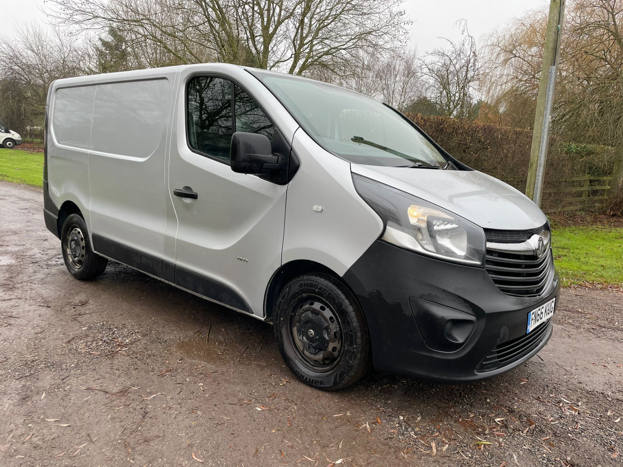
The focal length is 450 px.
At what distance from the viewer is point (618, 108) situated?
11.2 m

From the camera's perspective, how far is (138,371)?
3.04 m

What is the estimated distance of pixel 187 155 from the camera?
11.2 ft

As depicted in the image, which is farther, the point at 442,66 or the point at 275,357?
the point at 442,66

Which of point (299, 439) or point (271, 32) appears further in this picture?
point (271, 32)

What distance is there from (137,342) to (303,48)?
44.5 feet

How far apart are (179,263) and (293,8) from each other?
13.1 meters

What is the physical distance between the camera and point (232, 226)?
3162mm

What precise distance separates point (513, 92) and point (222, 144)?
12327 millimetres

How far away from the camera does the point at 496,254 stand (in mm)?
2451

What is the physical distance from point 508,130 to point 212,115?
8904 mm

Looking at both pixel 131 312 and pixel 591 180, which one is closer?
pixel 131 312

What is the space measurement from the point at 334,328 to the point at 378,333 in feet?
1.05

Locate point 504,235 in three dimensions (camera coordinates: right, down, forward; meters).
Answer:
(1.06, 0.01, 2.50)

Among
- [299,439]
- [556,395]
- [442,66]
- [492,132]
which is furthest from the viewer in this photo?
[442,66]

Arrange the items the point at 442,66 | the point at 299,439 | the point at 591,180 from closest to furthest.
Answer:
1. the point at 299,439
2. the point at 591,180
3. the point at 442,66

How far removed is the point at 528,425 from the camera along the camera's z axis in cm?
262

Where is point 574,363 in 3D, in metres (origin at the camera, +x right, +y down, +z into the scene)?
(2.03, 1.01, 3.52)

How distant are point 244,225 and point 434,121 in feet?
24.6

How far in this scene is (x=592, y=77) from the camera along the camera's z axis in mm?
11539

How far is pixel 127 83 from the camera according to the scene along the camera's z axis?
4004 mm

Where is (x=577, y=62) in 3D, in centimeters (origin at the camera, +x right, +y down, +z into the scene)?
(683, -440, 1169)

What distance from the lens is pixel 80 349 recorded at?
10.9 ft
